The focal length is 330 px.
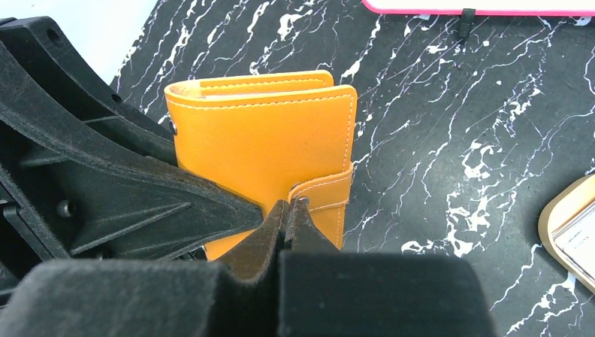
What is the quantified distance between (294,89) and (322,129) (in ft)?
0.071

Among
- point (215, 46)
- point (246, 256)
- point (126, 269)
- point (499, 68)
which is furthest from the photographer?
point (215, 46)

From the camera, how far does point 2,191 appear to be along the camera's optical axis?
0.109 meters

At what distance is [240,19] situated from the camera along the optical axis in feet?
1.633

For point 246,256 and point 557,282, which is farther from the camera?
point 557,282

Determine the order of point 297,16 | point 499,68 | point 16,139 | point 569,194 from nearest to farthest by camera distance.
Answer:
point 16,139 → point 569,194 → point 499,68 → point 297,16

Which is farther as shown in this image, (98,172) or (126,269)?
(98,172)

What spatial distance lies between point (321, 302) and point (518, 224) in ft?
1.244

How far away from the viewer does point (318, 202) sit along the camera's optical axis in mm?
158

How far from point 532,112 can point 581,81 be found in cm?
5.3

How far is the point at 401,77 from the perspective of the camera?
1.293ft

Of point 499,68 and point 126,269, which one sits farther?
point 499,68

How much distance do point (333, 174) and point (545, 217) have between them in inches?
10.73

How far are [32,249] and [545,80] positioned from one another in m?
0.438

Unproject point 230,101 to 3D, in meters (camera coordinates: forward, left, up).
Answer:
(0.126, 0.026, 0.026)

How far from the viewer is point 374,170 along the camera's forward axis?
0.394 metres

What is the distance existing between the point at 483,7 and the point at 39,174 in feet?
1.332

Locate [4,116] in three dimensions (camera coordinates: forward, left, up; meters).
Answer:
(0.098, 0.087, 0.015)

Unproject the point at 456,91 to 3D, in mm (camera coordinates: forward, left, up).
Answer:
(368, -183, 89)

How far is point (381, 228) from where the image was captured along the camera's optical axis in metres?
0.384

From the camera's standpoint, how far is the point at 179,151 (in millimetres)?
141

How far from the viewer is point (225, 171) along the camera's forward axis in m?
0.144

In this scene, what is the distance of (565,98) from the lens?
1.070ft
